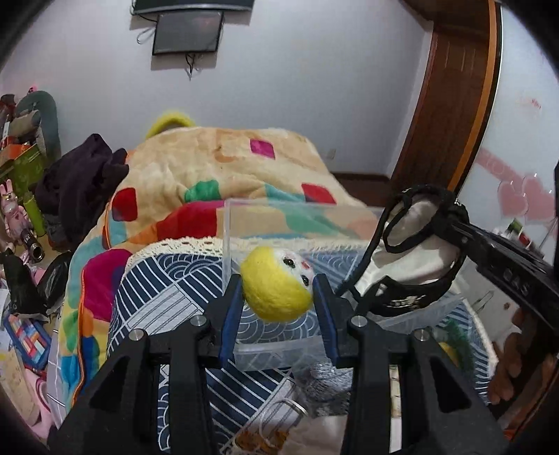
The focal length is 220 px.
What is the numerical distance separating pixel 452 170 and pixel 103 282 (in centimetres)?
221.5

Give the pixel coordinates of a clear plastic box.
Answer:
(280, 347)

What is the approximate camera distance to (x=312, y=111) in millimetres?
1456

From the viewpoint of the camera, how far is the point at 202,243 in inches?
10.69

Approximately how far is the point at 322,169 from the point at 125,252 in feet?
2.185

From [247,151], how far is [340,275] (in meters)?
0.508

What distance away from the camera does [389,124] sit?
5.796 ft

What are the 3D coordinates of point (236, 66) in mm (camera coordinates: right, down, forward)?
(-272, -1005, 1061)

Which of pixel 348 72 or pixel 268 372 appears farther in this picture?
pixel 348 72

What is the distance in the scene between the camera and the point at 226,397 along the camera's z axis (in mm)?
131

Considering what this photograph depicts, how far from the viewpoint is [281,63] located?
1.136 m

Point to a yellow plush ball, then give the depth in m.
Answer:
(276, 284), 0.108 m

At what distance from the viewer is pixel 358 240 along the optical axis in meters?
0.322

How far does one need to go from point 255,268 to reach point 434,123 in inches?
87.12

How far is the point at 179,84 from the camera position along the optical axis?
1003mm

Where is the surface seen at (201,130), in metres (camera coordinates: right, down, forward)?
(-0.266, -0.323, 0.640)

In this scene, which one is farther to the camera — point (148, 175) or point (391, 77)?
point (391, 77)

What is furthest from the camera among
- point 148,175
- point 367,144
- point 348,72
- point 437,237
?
point 367,144

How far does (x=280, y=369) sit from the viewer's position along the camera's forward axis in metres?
0.160
